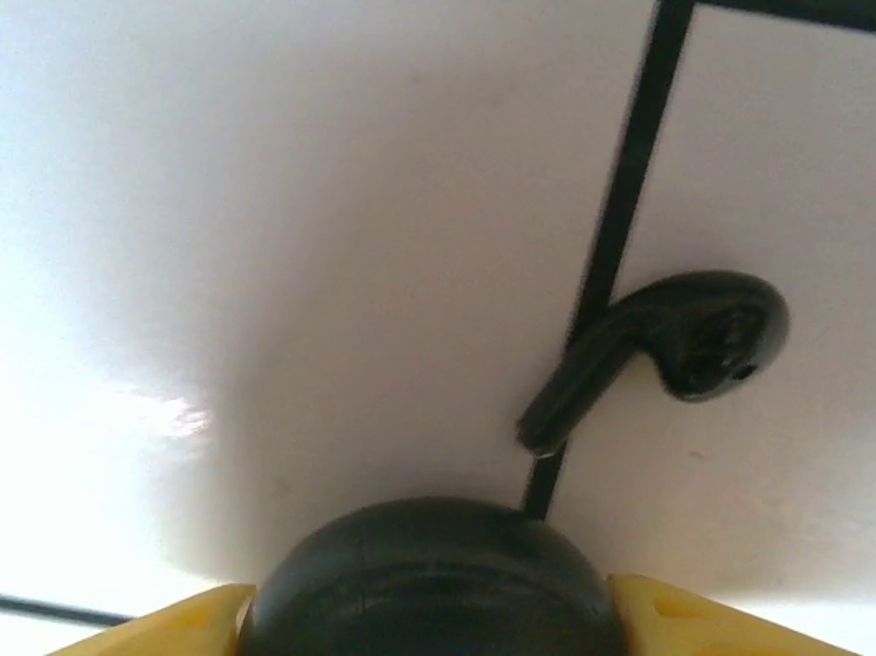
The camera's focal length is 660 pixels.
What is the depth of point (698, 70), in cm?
6.7
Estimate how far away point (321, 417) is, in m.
0.087
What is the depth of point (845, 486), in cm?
8.7
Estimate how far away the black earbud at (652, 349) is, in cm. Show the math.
True size ~ 2.8 cm
Endpoints: (540, 389), (785, 304)
Size in the image = sqrt((785 - 540)**2 + (389 - 304)**2) = 259 px
Distance = focal length * true size / size in the image = 660 * 2.8 / 259 = 7.1 cm
